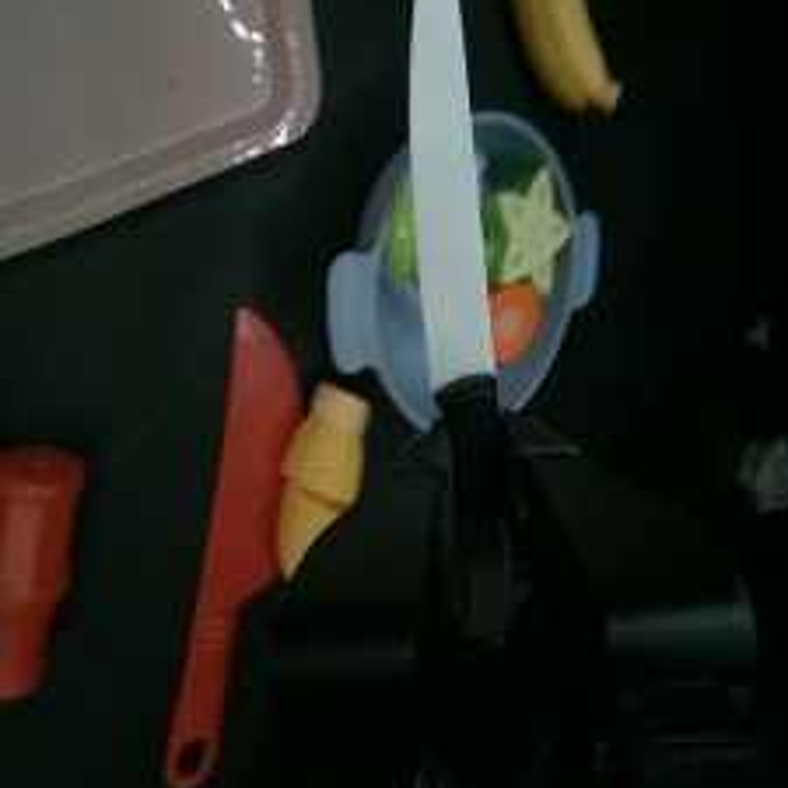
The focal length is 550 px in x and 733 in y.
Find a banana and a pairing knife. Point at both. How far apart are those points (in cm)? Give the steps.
Banana: at (562, 19), depth ~ 28.1 cm
Pairing knife: at (232, 534), depth ~ 27.8 cm
Gap in the image plane ~ 25.9 cm
Depth gap = 28.1 - 27.8 = 0.3 cm
Straight-line distance = sqrt(gap in the image plane**2 + depth gap**2) = sqrt(25.9**2 + 0.3**2) = 25.9 cm
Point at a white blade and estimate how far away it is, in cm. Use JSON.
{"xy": [436, 141], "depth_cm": 11.5}
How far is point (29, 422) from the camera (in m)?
0.222
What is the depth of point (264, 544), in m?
0.289
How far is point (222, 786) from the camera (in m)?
0.308
